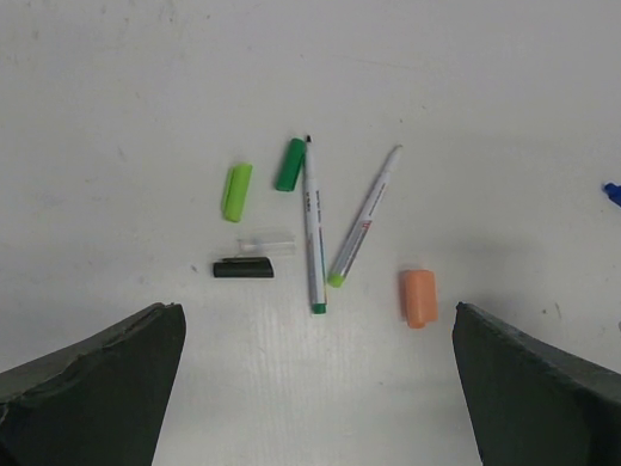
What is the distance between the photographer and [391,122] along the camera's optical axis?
39.0 cm

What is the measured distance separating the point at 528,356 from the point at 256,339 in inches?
9.71

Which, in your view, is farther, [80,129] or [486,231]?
[486,231]

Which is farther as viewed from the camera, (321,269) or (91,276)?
(321,269)

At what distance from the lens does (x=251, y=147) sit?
13.66 inches

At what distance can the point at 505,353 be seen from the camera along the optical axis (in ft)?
0.342

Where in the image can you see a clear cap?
(265, 244)

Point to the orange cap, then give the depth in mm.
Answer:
(417, 296), 351 mm

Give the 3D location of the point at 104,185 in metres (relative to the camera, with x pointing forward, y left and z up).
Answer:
(0.309, 0.135, 0.031)

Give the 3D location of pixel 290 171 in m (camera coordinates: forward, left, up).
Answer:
(0.345, 0.014, 0.045)

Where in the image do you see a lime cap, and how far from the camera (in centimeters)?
(237, 192), 32.9 centimeters

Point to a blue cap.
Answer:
(619, 194)

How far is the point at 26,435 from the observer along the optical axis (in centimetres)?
7.1

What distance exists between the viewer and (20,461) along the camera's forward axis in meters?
0.069

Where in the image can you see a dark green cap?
[289,164]

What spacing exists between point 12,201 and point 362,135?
9.83 inches

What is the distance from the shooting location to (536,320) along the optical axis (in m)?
0.405

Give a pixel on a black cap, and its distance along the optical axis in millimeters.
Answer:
(244, 268), 320 millimeters

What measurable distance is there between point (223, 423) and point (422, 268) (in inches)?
7.51

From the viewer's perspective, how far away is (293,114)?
0.362m

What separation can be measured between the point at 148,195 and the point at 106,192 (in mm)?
26

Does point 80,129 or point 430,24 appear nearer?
point 80,129

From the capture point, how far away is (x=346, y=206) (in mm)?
363
